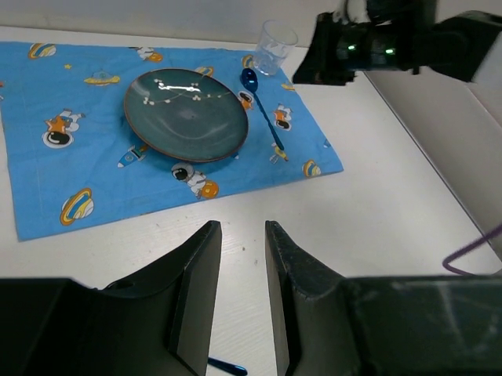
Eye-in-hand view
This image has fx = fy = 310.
The placemat at pixel (82, 171) lies roughly 37.1 centimetres from the fingertips.
